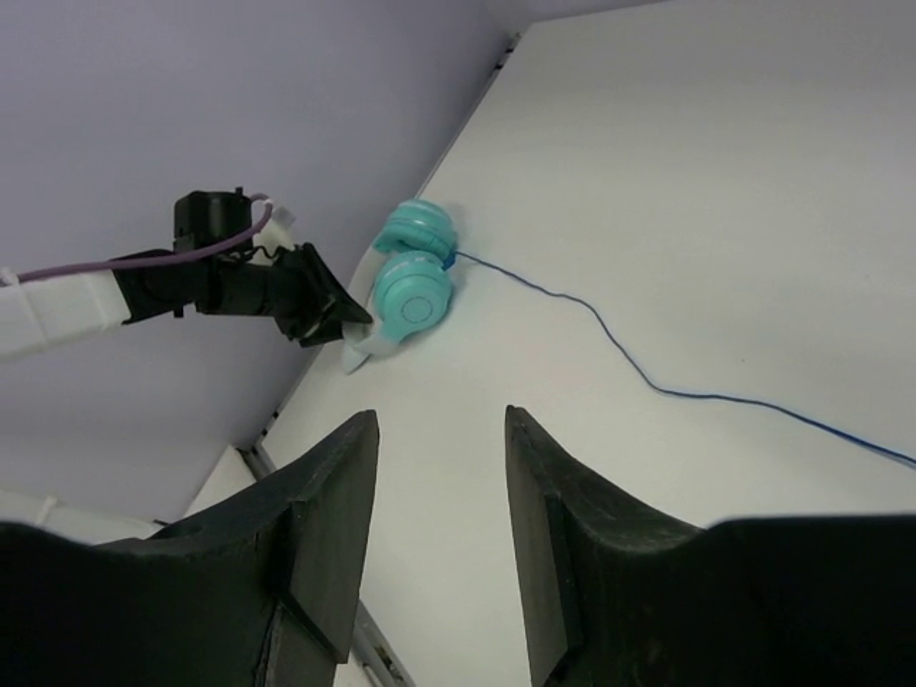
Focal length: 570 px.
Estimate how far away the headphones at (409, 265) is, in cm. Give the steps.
Physical size ≈ 17.8 cm
Edges: (383, 354), (429, 202)
Size in pixels = √((429 - 383)² + (354 - 202)²) = 159 px
Depth = focal length · physical size / size in pixels = 570 · 17.8 / 159 = 63.8 cm
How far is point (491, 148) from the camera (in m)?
0.717
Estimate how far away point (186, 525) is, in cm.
7.4
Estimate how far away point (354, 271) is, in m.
0.824
